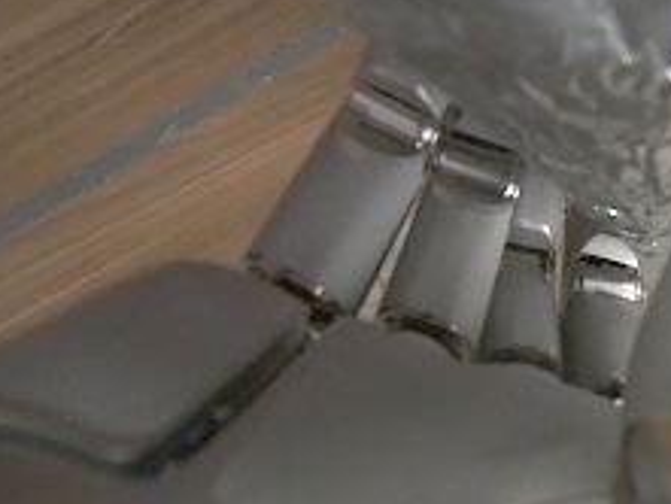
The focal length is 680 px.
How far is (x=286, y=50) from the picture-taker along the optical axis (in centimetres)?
35.9

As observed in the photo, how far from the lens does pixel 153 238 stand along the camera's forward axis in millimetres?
486

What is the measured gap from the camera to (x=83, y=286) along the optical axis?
0.512m

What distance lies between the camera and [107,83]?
1.139 feet

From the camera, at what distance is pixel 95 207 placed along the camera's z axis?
0.434m

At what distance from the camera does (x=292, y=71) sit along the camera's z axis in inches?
14.71

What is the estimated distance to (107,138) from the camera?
1.258 feet

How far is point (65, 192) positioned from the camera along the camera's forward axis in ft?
1.356
